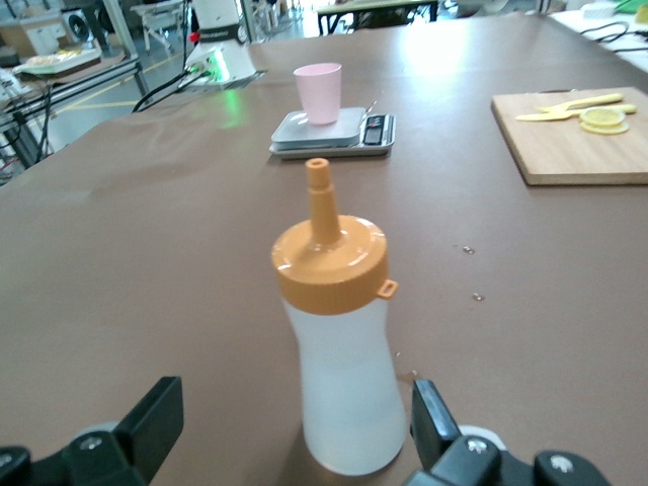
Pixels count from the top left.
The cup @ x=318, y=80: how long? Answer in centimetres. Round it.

The object referred to as the cup @ x=318, y=80 is roughly 10cm long.

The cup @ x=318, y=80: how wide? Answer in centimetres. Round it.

Measured across, the cup @ x=318, y=80 comes to 7cm.

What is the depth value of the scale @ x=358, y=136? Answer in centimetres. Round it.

The picture puts the scale @ x=358, y=136 at a depth of 62cm.

